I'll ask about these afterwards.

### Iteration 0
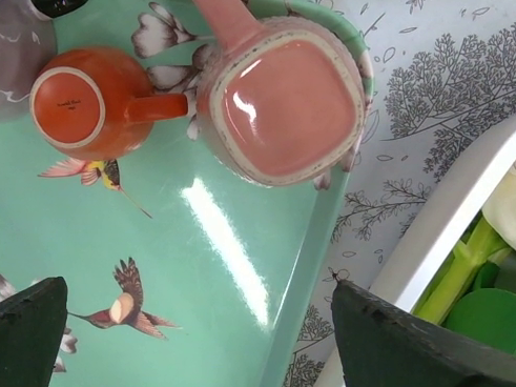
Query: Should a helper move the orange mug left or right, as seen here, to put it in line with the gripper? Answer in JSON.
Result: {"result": "right"}

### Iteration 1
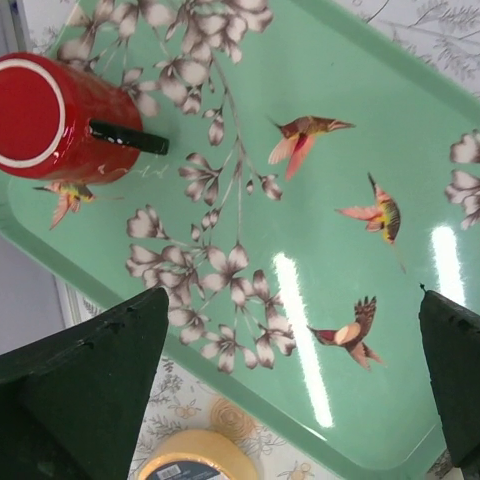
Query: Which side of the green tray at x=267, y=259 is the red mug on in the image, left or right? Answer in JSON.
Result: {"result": "left"}
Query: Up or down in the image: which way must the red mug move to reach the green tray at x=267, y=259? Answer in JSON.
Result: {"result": "down"}
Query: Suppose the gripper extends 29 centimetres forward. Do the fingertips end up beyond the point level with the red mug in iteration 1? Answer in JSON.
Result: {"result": true}
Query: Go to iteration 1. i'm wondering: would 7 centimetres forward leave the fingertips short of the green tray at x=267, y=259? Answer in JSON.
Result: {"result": true}
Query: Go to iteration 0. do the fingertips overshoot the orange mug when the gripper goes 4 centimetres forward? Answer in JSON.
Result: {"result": false}
